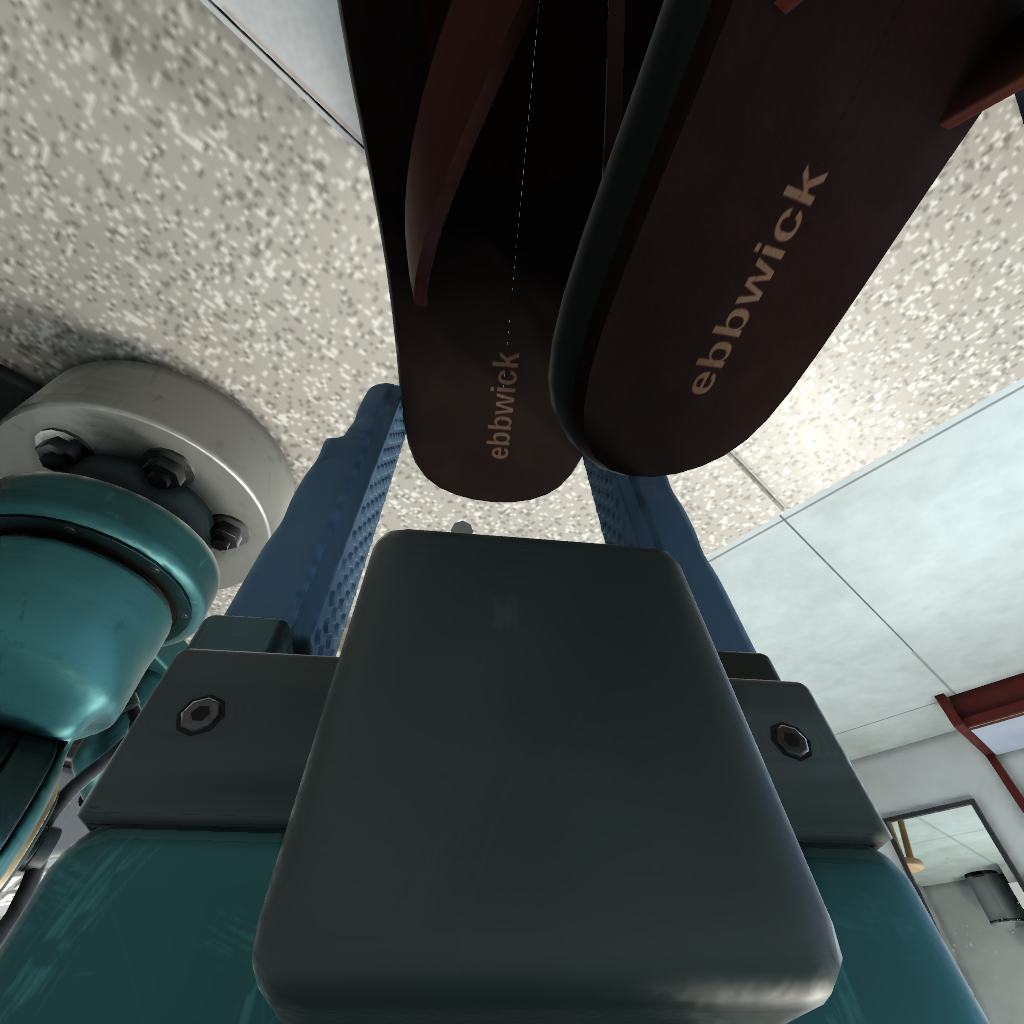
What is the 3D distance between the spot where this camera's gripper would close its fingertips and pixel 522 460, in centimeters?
1.6

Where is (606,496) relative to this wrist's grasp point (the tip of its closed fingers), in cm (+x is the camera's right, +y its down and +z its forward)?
(2.9, 2.6, -3.3)

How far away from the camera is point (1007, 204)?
0.230 meters

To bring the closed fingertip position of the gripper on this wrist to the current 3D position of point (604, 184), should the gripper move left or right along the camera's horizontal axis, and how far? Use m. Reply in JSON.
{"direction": "right", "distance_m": 0.018}

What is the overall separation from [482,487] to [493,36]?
115mm

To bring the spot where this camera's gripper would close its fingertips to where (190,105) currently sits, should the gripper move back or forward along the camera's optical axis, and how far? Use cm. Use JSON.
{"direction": "forward", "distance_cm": 4.0}

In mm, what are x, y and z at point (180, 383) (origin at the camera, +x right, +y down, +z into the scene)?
(-181, -70, 279)

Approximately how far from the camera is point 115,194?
22.7 cm

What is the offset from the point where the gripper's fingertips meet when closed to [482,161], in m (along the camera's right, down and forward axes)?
(-0.001, -0.044, -0.057)

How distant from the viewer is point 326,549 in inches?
3.71

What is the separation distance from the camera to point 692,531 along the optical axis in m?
0.112

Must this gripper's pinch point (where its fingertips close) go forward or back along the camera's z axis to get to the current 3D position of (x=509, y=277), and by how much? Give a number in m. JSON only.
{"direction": "back", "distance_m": 0.041}

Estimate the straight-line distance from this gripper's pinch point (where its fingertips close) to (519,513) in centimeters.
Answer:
19.7

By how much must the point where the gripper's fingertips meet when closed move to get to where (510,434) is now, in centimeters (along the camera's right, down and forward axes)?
(0.4, 0.6, -0.9)

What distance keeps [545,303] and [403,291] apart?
0.035 meters

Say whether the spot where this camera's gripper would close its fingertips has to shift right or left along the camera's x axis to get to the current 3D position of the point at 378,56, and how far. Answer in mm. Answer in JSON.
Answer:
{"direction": "left", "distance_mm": 20}

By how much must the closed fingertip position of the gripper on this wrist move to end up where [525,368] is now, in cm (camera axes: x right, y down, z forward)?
(0.9, -1.0, -2.4)

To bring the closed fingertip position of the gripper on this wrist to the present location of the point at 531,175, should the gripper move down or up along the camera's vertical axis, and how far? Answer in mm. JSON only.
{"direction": "up", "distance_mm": 42}

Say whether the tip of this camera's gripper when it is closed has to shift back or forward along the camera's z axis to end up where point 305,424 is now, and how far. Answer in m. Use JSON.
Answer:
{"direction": "forward", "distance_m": 0.143}
